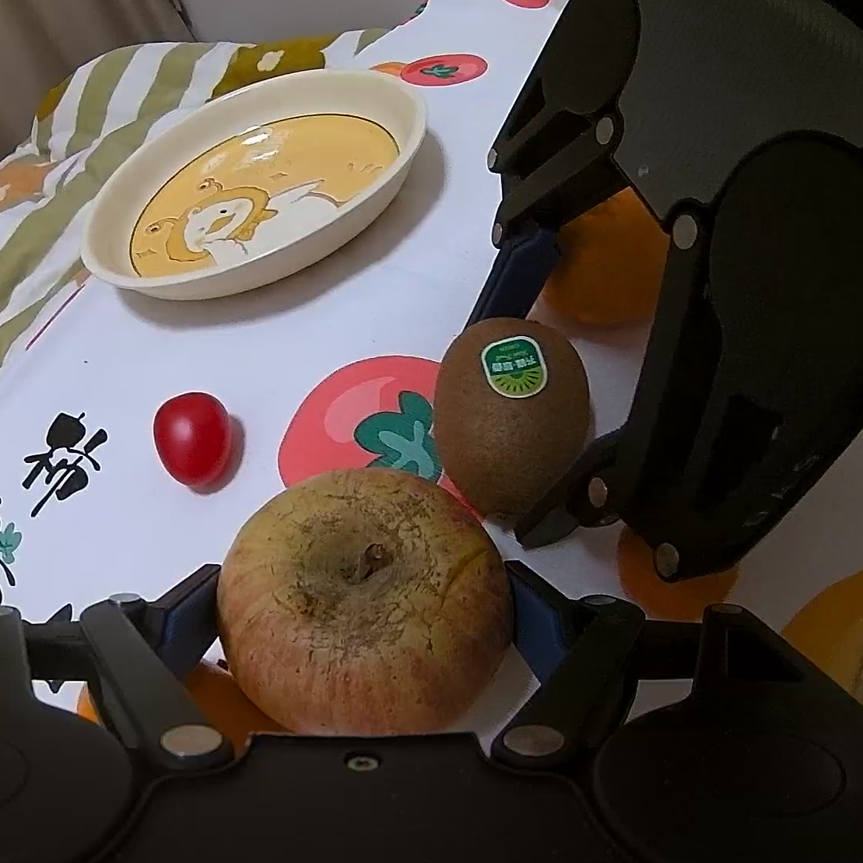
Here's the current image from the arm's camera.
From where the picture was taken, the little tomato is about 20.4 centimeters away.
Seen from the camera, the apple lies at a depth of 11.3 centimeters.
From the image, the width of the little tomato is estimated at 2.9 centimeters.
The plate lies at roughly 26.3 centimeters from the camera.
